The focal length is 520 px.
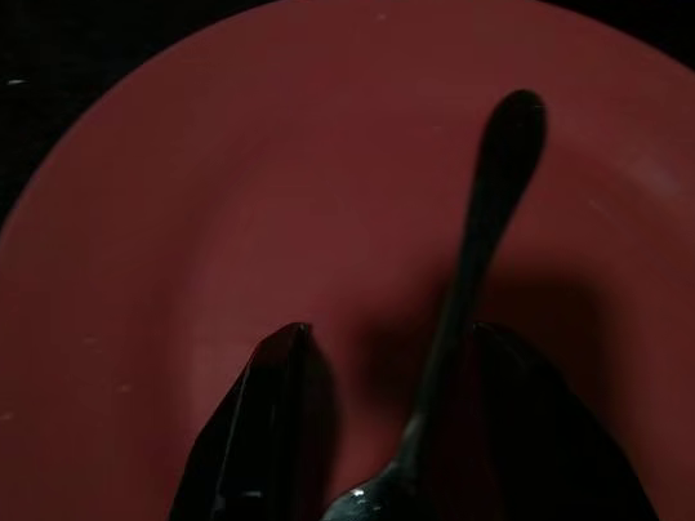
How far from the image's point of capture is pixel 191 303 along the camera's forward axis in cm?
11.8

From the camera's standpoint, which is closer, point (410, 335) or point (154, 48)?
point (410, 335)

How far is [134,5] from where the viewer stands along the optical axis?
171 mm

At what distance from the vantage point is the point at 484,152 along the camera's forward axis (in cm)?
14.7

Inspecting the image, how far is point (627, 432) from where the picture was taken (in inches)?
4.58

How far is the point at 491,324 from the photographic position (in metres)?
0.103

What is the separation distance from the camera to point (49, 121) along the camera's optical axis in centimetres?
14.4

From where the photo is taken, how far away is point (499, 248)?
13.4cm

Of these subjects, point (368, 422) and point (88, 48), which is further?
point (88, 48)

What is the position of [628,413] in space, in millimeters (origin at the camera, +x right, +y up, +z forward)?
(65, -35, 118)

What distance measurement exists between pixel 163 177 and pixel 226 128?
21 millimetres

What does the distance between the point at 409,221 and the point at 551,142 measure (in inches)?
2.00

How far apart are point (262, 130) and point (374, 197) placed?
0.035 metres

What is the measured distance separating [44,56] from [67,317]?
0.096 meters

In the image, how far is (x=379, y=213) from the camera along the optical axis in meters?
0.136

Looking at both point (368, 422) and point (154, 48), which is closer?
point (368, 422)

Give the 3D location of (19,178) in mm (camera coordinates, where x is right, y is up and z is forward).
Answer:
(-84, 21, 133)
